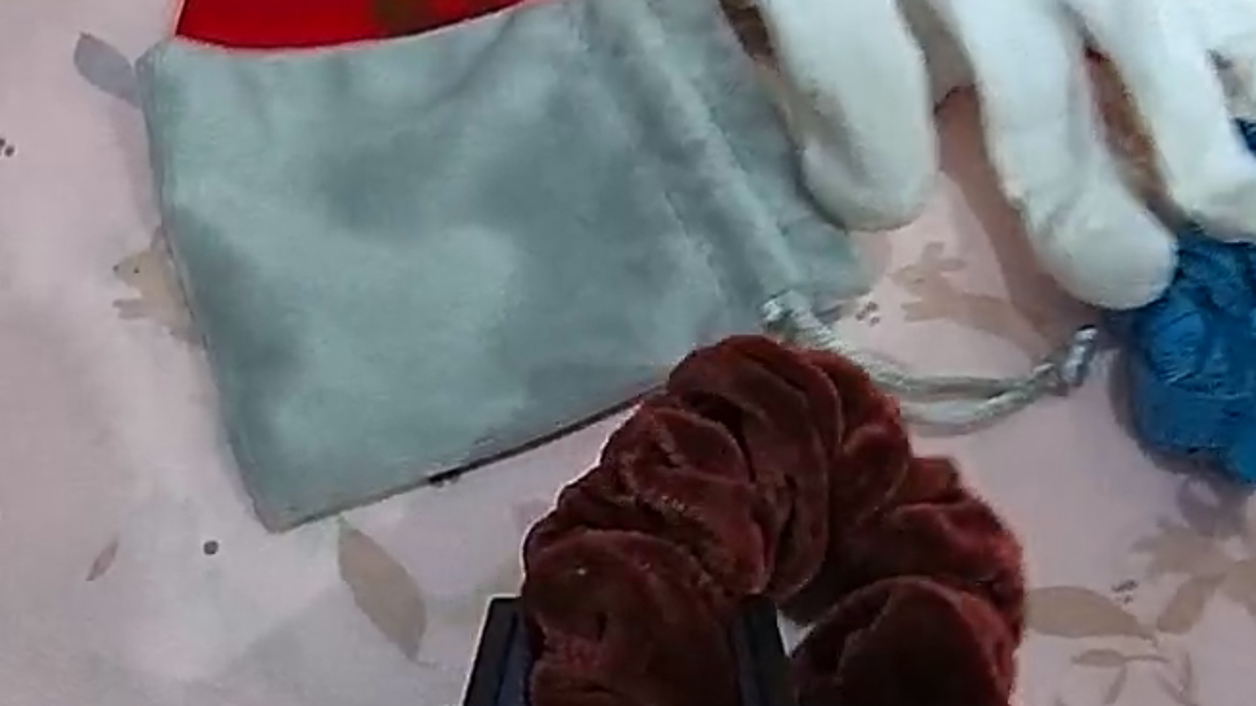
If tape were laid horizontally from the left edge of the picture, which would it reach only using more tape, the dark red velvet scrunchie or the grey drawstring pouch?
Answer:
the dark red velvet scrunchie
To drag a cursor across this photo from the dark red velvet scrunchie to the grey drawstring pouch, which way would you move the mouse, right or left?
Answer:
left
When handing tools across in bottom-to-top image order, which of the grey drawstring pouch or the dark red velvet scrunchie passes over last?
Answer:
the grey drawstring pouch
